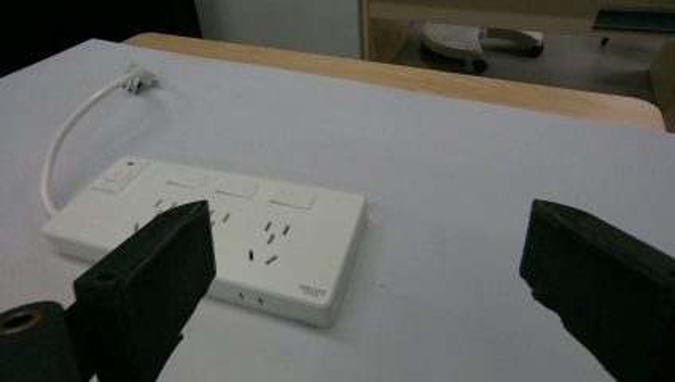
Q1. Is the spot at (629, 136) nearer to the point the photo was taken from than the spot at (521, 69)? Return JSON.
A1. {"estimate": true}

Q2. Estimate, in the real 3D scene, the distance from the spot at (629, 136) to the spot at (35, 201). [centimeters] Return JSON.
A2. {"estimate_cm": 52}

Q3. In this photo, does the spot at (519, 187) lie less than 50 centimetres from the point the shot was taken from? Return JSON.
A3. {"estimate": true}

